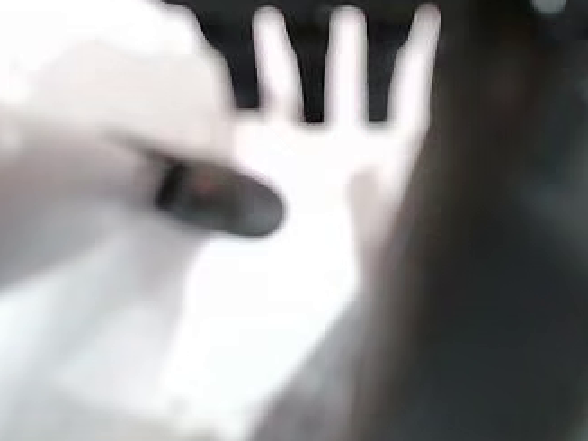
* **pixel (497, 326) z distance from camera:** 6.6 centimeters
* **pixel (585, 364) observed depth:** 6.3 centimeters
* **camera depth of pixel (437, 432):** 8.3 centimeters
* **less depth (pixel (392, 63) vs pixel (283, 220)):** pixel (392, 63)
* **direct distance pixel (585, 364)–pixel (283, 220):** 44.8 centimeters
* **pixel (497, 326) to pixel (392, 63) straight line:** 10.7 centimeters
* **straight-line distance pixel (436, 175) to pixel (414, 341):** 2.6 centimeters
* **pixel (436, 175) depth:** 6.5 centimeters
